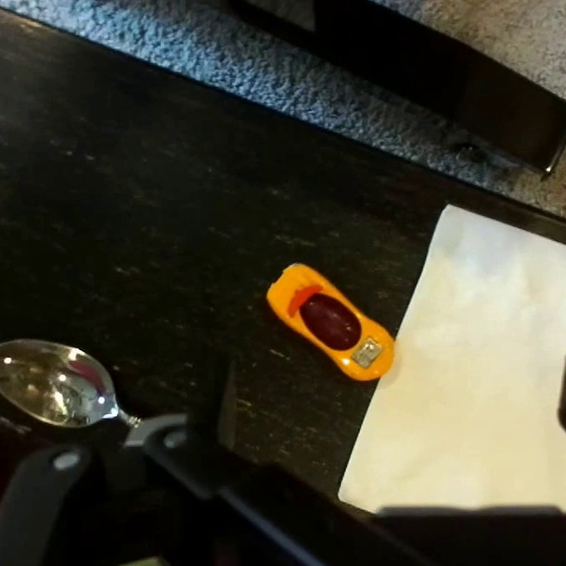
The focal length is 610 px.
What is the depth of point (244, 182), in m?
0.323
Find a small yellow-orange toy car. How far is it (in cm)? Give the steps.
Position in the image: (312, 307)
Endpoints: (279, 278), (387, 370)
Size in pixels = sqrt((387 - 279)^2 + (370 - 278)^2) = 142 px
Real size ≈ 7.2 cm
Distance from the camera = focal length * real size / size in pixels = 610 * 7.2 / 142 = 30.9 cm
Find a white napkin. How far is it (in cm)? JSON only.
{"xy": [464, 444], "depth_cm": 31.9}
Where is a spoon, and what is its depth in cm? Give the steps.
Position in the image: (45, 376)
Endpoints: (54, 425), (73, 348)
Size in pixels = sqrt((73 - 54)^2 + (425 - 348)^2) = 79 px
Real size ≈ 4.3 cm
Distance from the camera = focal length * real size / size in pixels = 610 * 4.3 / 79 = 33.2 cm
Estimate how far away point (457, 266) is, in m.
0.315
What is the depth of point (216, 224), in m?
0.325
